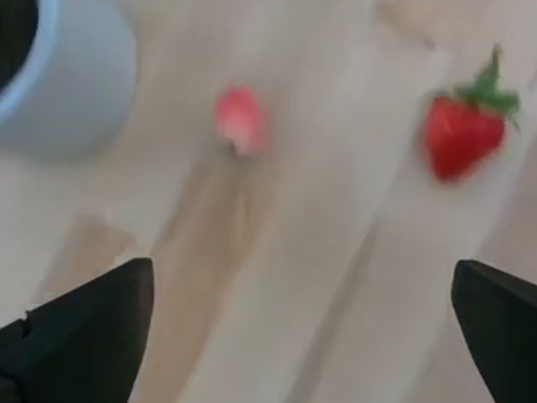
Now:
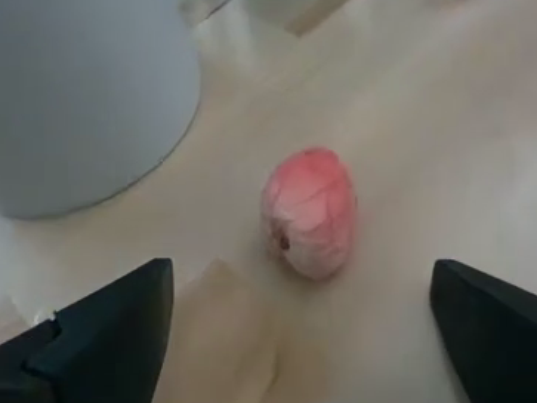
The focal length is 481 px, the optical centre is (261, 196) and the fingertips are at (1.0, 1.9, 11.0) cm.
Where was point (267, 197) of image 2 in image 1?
[216, 126]
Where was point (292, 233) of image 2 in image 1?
[236, 145]
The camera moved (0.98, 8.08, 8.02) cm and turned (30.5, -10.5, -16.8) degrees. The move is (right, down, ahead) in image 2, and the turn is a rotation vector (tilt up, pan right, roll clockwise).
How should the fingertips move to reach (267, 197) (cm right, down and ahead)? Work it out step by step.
Match in image 1: (216, 126)
Lens distortion: small
Without the rotation = (216, 126) rotated by (-30.5, 10.5, 16.8) degrees = (289, 392)
Shift in y = 392 - 197 = 195 px
Pixels from centre = 392 - 196 = 196 px
Depth = (focal length * move down - pixels from centre * move ahead) / shift = (481 * 8.08 - 196 * 8.02) / 195 = (3886.48 - 1571.92) / 195 = 2314.56 / 195 = 11.9 cm
Right of the camera = (x - centre x) * depth / focal length = (267 - 261) * 11.9 / 481 = 0.1 cm
Down from the camera = (y - centre y) * depth / focal length = (197 - 196) * 11.9 / 481 = 0.0 cm
Offset = (right, down, depth) - fingertips = (0.1, 0.0, 11.9) - (1.0, 1.9, 11.0) = (-0.9, -1.9, 0.9) cm
Between the fingers? no
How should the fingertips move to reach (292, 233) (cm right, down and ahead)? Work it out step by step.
Match in image 1: (236, 145)
Lens distortion: small
Without the rotation = (236, 145) rotated by (-30.5, 10.5, 16.8) degrees = (304, 420)
Shift in y = 420 - 233 = 187 px
Pixels from centre = 420 - 196 = 224 px
Depth = (focal length * move down - pixels from centre * move ahead) / shift = (481 * 8.08 - 224 * 8.02) / 187 = (3886.48 - 1796.48) / 187 = 2090 / 187 = 11.2 cm
Right of the camera = (x - centre x) * depth / focal length = (292 - 261) * 11.2 / 481 = 0.7 cm
Down from the camera = (y - centre y) * depth / focal length = (233 - 196) * 11.2 / 481 = 0.9 cm
Offset = (right, down, depth) - fingertips = (0.7, 0.9, 11.2) - (1.0, 1.9, 11.0) = (-0.3, -1.0, 0.2) cm
Between the fingers? maybe
